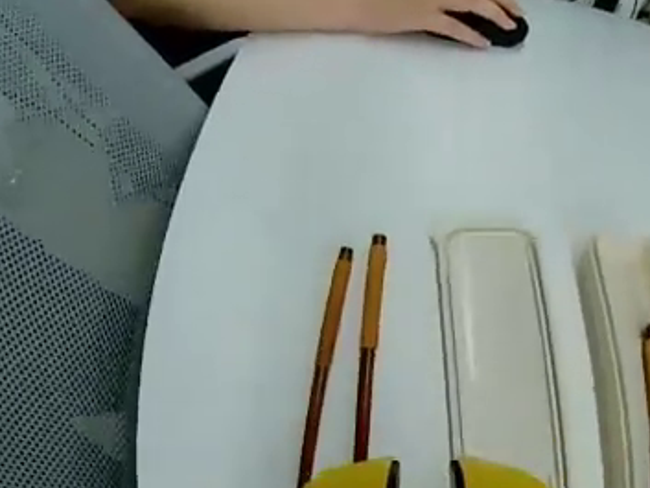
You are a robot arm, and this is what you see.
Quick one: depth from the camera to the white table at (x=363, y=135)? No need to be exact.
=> approx. 25 cm
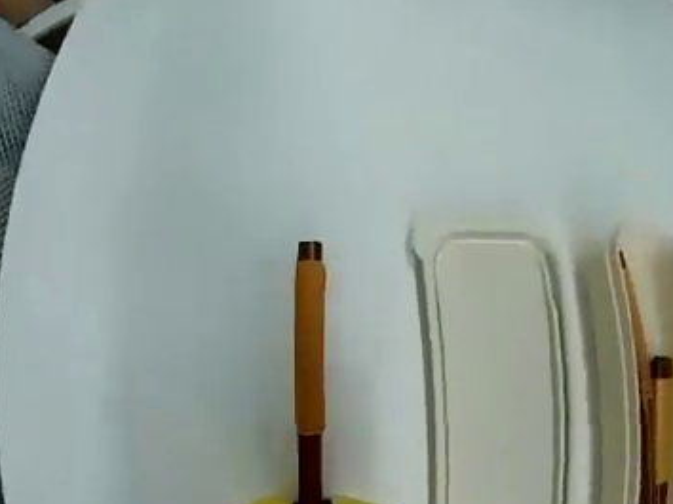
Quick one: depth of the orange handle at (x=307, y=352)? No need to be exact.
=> approx. 12 cm
